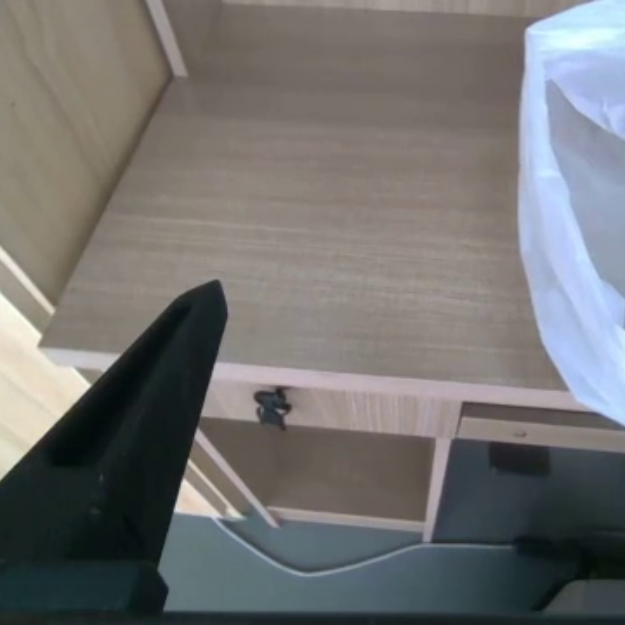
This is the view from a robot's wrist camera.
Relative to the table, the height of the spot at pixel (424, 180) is 0 millimetres.
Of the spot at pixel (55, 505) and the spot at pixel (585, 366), the spot at pixel (585, 366) is lower.
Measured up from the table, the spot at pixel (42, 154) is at 64 millimetres.
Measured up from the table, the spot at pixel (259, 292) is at 0 millimetres.
